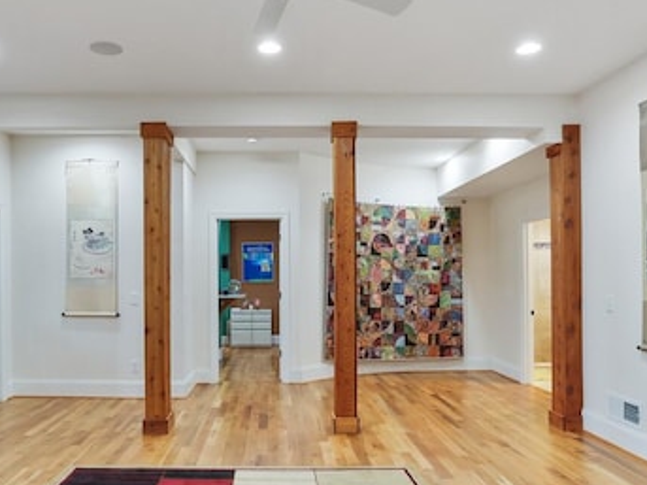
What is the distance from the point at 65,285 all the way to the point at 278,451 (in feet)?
10.4

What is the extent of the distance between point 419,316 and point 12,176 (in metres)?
5.23

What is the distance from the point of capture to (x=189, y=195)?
638 cm

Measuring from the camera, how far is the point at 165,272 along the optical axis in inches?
173

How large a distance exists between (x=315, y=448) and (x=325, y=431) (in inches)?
19.5

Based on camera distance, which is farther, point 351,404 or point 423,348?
point 423,348

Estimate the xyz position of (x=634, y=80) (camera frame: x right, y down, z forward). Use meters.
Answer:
(2.17, -1.12, 4.22)

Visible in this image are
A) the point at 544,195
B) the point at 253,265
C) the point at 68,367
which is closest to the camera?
the point at 68,367

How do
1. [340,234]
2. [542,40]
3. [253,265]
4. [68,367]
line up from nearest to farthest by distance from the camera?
[542,40] < [340,234] < [68,367] < [253,265]

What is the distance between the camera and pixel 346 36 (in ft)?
11.7

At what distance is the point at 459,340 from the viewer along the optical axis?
7582 millimetres

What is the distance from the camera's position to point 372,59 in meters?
3.97

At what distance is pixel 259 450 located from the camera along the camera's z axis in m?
3.88

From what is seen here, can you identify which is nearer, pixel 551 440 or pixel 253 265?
pixel 551 440

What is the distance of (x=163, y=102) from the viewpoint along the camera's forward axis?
4.51 meters

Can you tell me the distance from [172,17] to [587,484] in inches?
147

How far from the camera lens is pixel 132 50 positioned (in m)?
3.65

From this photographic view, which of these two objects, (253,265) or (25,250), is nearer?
(25,250)

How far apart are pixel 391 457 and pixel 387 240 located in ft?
13.0

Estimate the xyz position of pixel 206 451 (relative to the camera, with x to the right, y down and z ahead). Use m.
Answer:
(-0.87, 1.54, 3.81)

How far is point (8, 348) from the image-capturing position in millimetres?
5409

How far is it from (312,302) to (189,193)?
79.3 inches

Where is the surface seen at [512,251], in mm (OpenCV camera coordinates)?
(2359, 154, 7233)
